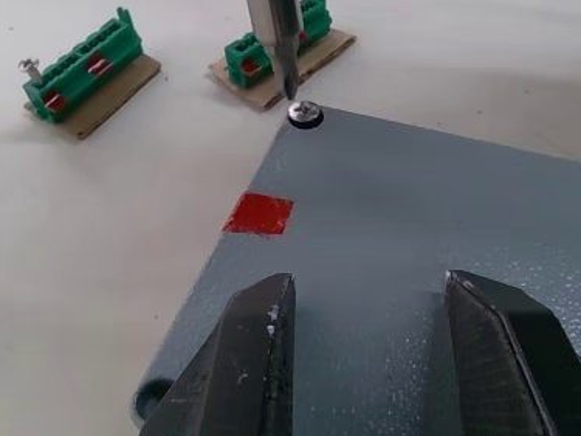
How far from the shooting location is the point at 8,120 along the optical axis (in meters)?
0.229

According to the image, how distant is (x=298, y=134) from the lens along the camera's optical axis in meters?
0.130

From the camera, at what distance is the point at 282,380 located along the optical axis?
0.243 ft

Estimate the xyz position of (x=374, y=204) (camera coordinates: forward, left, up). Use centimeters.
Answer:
(11.6, -1.6, 0.3)

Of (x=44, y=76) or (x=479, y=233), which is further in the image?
(x=44, y=76)

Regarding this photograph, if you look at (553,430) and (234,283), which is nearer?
(553,430)

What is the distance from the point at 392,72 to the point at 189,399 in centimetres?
18.4

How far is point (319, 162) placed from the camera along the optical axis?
125 mm

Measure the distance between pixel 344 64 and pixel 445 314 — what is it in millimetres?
154

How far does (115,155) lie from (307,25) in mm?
83

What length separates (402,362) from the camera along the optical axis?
0.095 metres

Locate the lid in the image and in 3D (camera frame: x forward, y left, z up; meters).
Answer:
(436,247), at (0.107, -0.026, -0.005)

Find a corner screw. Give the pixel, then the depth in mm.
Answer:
(307, 112), 132 mm

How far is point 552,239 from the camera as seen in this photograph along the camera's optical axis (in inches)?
4.23

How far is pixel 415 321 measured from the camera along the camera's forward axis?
0.098 meters

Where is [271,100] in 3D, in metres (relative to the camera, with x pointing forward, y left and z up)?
(0.217, 0.006, 0.041)

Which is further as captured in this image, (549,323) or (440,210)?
(440,210)

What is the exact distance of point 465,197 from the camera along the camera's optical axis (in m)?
0.114

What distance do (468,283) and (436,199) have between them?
0.027 metres
